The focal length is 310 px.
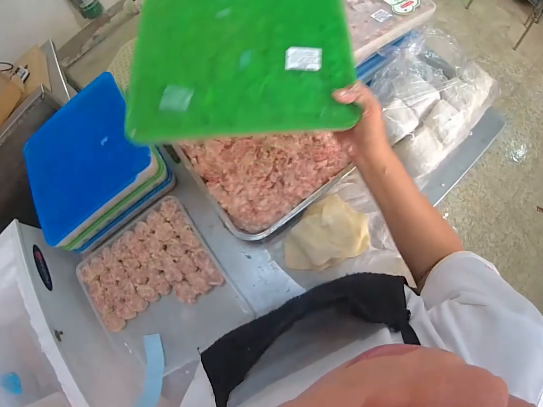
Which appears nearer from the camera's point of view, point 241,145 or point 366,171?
point 366,171

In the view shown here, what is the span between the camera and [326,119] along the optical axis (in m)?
0.345

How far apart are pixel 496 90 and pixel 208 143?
68.2 centimetres

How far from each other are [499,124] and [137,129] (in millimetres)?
1858

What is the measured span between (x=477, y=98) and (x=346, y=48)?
0.398 meters

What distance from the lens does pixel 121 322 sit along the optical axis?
550 mm

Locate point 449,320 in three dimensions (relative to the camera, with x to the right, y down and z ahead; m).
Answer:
(0.143, 0.097, 0.206)

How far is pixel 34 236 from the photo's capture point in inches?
24.25

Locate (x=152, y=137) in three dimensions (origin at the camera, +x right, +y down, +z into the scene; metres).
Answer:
(-0.150, -0.081, 0.361)

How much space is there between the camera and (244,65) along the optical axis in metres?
0.354

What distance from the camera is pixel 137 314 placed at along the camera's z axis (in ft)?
1.867

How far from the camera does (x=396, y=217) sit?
1.232 feet

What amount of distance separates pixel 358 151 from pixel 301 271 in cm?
27.0

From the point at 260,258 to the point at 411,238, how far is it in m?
0.297

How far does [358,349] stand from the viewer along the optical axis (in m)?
0.244

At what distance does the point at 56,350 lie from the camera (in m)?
0.476

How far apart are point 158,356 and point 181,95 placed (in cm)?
49.2

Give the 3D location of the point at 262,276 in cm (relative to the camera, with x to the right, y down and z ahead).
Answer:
(-1.6, 13.8, 56.8)

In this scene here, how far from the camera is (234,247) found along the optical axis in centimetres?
59.2

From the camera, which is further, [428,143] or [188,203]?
[188,203]
